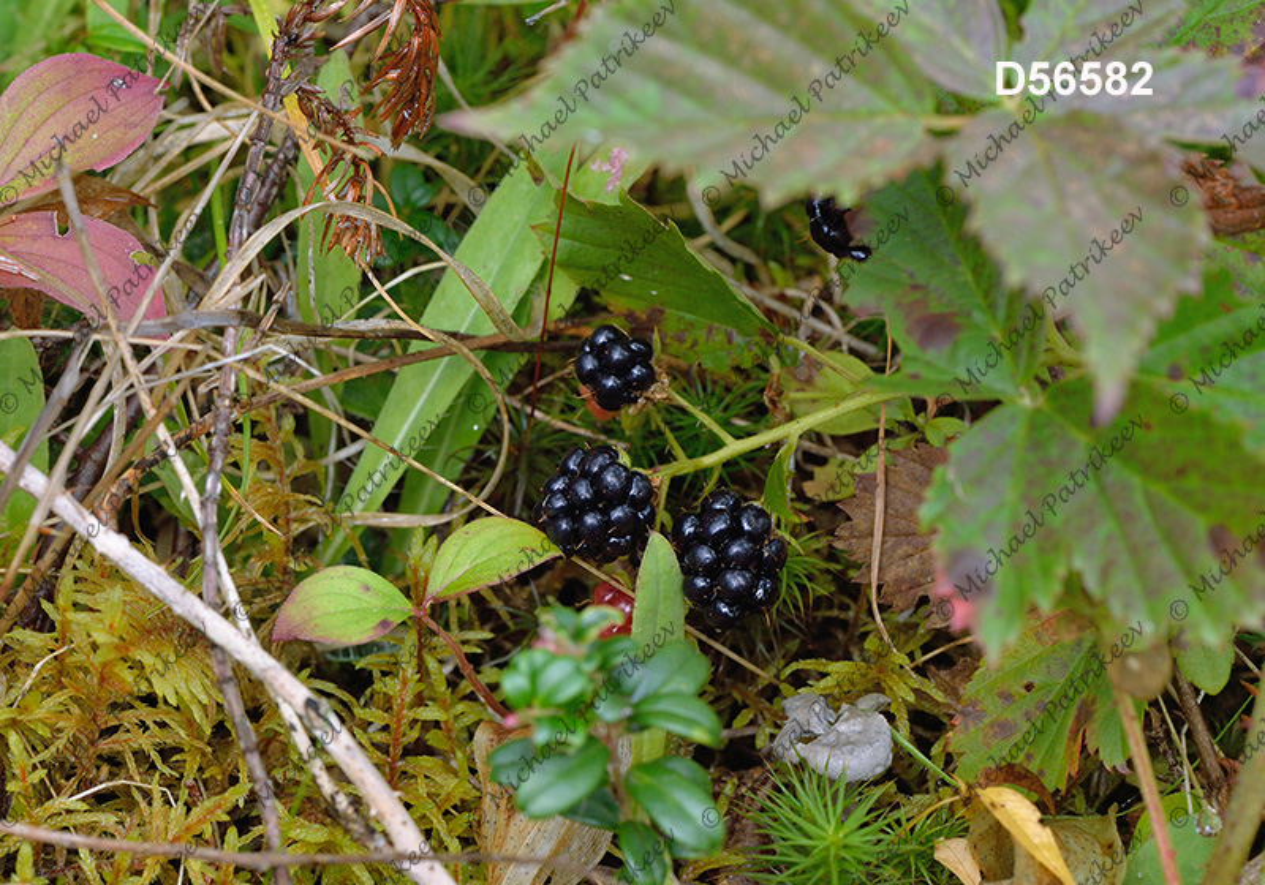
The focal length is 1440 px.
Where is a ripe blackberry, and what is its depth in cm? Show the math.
Pixel: (729, 558)
Edge pixels: (721, 489), (736, 625)
Apparent size = √((736 - 721)² + (625 - 489)²) = 137 px
Physical size ≈ 1.8 cm
Distance = focal length × physical size / apparent size = 1440 × 1.8 / 137 = 18.9 cm
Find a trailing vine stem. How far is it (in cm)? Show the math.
Pixel: (777, 432)
Edge pixels: (660, 476), (903, 394)
Apparent size = √((903 - 660)² + (476 - 394)²) = 256 px
Physical size ≈ 3.6 cm
Distance = focal length × physical size / apparent size = 1440 × 3.6 / 256 = 20.2 cm
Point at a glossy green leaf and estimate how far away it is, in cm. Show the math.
Pixel: (454, 378)
Edge pixels: (331, 561), (565, 157)
Apparent size = √((565 - 331)² + (561 - 157)²) = 467 px
Physical size ≈ 7.5 cm
Distance = focal length × physical size / apparent size = 1440 × 7.5 / 467 = 23.1 cm
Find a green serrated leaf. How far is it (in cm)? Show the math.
Pixel: (1088, 231)
Edge pixels: (1000, 111), (1151, 335)
Apparent size = √((1151 - 1000)² + (335 - 111)²) = 270 px
Physical size ≈ 2.7 cm
Distance = focal length × physical size / apparent size = 1440 × 2.7 / 270 = 14.4 cm
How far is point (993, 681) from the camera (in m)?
0.196
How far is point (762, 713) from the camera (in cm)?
21.1
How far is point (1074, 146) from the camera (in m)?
0.150
